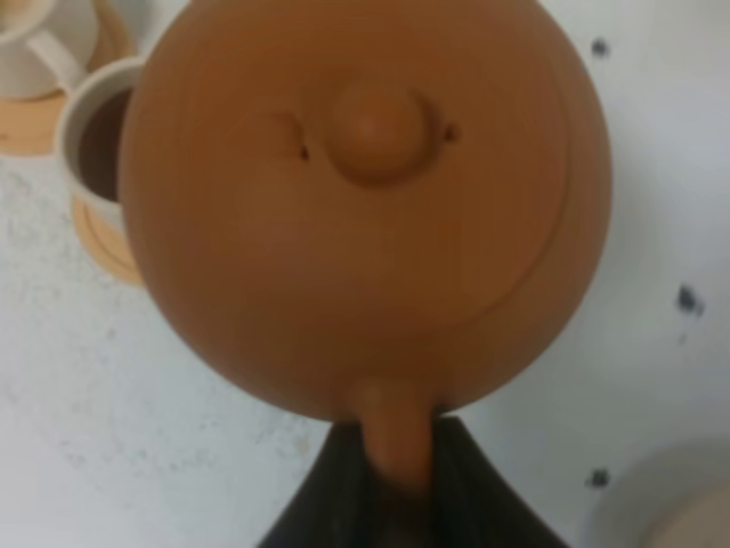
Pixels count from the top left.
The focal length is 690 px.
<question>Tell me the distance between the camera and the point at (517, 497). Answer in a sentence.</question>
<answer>Measured from the camera, the point at (517, 497) is 3.6 inches away.</answer>
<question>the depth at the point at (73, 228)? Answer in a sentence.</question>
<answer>The camera sees the point at (73, 228) at a depth of 9.6 inches.</answer>
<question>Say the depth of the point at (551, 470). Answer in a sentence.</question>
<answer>From where the picture was taken, the point at (551, 470) is about 9.0 inches away.</answer>
